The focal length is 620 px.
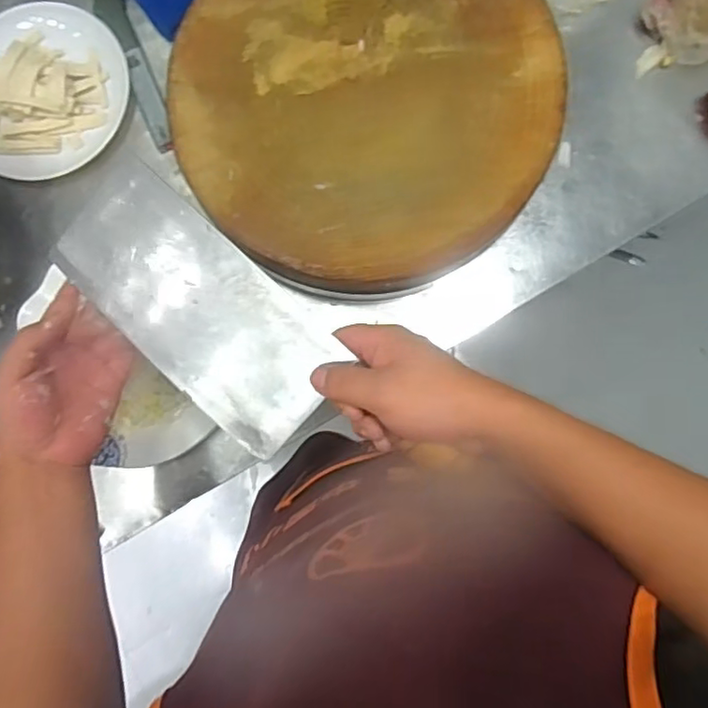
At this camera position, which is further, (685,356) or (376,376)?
(685,356)

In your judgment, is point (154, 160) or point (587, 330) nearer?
point (154, 160)

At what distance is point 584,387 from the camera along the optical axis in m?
1.488

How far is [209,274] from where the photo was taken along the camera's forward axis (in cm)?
44.4

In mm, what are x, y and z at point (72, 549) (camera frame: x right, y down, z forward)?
(-203, 138, 436)

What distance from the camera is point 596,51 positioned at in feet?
2.143

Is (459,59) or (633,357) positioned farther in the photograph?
(633,357)

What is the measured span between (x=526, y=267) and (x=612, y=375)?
3.136 feet

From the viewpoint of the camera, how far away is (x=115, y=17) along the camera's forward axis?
2.141 feet

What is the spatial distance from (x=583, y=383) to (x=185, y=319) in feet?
4.032

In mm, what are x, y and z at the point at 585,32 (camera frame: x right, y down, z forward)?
(241, -340, 653)

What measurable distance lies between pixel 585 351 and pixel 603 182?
0.903m

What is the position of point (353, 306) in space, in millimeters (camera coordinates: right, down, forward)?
(-3, -50, 629)

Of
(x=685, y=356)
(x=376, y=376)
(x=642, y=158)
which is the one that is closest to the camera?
(x=376, y=376)

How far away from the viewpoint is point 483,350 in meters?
1.425

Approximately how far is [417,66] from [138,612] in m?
1.281

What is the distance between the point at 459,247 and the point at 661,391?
3.692 feet

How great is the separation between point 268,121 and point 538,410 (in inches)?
14.57

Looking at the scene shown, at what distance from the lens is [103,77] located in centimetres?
64.3

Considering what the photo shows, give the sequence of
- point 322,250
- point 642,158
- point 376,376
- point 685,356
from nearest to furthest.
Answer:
point 376,376, point 322,250, point 642,158, point 685,356

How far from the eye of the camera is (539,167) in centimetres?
55.7

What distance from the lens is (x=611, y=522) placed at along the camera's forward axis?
0.359 m

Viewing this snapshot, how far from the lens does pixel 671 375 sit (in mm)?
1470
